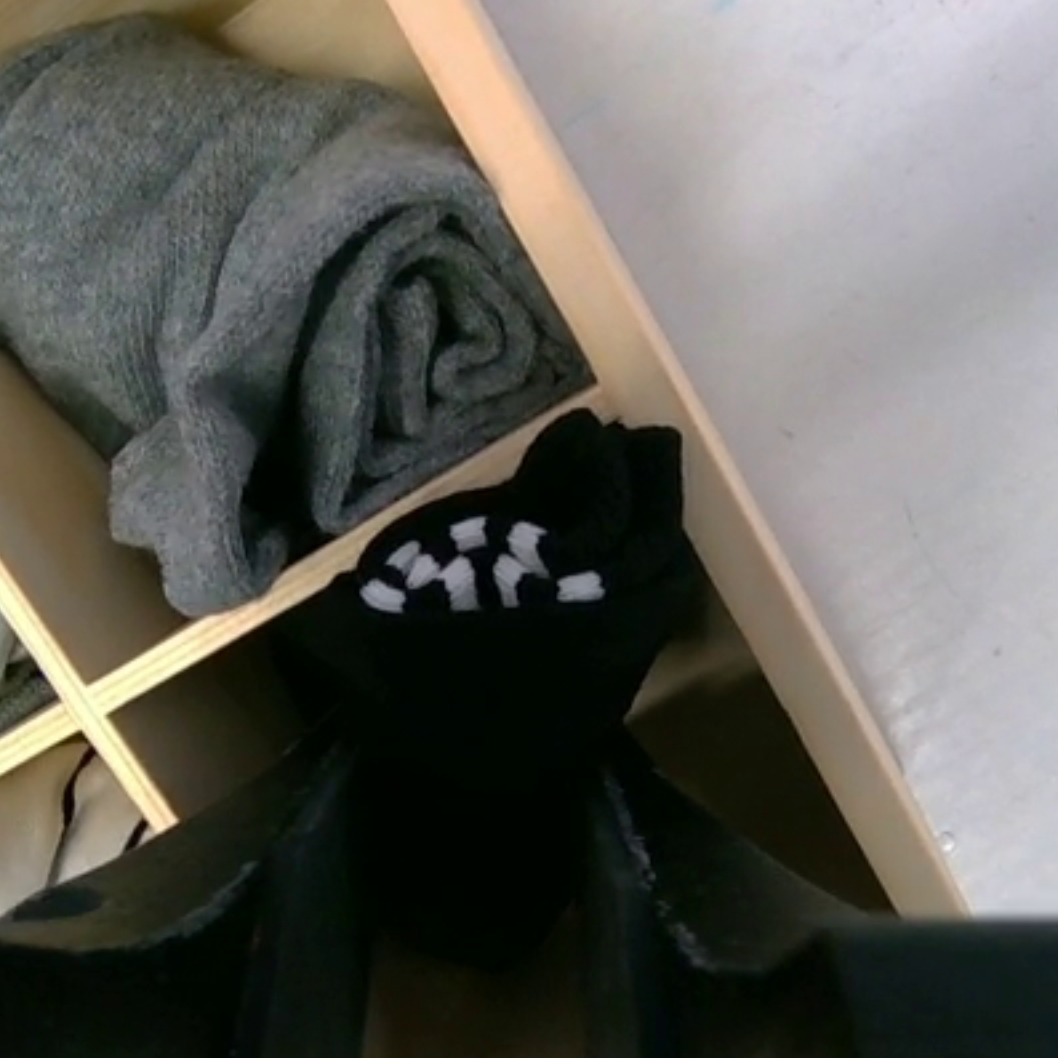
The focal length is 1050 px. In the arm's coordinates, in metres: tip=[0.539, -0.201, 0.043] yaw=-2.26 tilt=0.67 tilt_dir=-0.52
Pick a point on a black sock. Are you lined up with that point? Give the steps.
Black sock: pixel (489, 640)
Where the gripper would land, going straight down: (482, 716)
Offset right in the picture ≈ 0.008 m
Offset up in the picture ≈ 0.023 m
Picture right, in the arm's axes = (cos(yaw), sin(yaw)) = (cos(-2.26), sin(-2.26)) = (-0.636, -0.772)
Picture up, in the arm's axes = (-sin(yaw), cos(yaw)) = (0.772, -0.636)
Move = offset right × picture right + offset up × picture up = 0.008 × (-0.636, -0.772) + 0.023 × (0.772, -0.636) = (0.013, -0.021) m
Goal = tip + move = (0.539, -0.201) + (0.013, -0.021) = (0.552, -0.222) m
Distance to move = √(0.013² + (-0.021)²) = 0.025 m
Lined up (within 0.02 m)? 0.025 ≥ 0.02, so no
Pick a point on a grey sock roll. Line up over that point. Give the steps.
Grey sock roll: pixel (249, 297)
Where the gripper would land, going straight down: (482, 716)
Offset right in the picture ≈ -0.015 m
Offset up in the picture ≈ 0.055 m
Picture right, in the arm's axes = (cos(yaw), sin(yaw)) = (cos(-2.26), sin(-2.26)) = (-0.636, -0.772)
Picture up, in the arm's axes = (-sin(yaw), cos(yaw)) = (0.772, -0.636)
Move = offset right × picture right + offset up × picture up = -0.015 × (-0.636, -0.772) + 0.055 × (0.772, -0.636) = (0.052, -0.023) m
Goal = tip + move = (0.539, -0.201) + (0.052, -0.023) = (0.591, -0.224) m
Distance to move = √(0.052² + (-0.023)²) = 0.057 m
Lined up before the move (within 0.02 m)? 0.057 ≥ 0.02, so no
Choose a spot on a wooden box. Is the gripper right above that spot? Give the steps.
Wooden box: pixel (755, 574)
Where the gripper would land, going straight down: (482, 716)
Offset right in the picture ≈ 0.034 m
Offset up in the picture ≈ 0.028 m
Picture right, in the arm's axes = (cos(yaw), sin(yaw)) = (cos(-2.26), sin(-2.26)) = (-0.636, -0.772)
Picture up, in the arm's axes = (-sin(yaw), cos(yaw)) = (0.772, -0.636)
Move = offset right × picture right + offset up × picture up = 0.034 × (-0.636, -0.772) + 0.028 × (0.772, -0.636) = (0.000, -0.044) m
Goal = tip + move = (0.539, -0.201) + (0.000, -0.044) = (0.539, -0.245) m
Distance to move = √(0.000² + (-0.044)²) = 0.044 m
Lined up (within 0.02 m)? 0.044 ≥ 0.02, so no
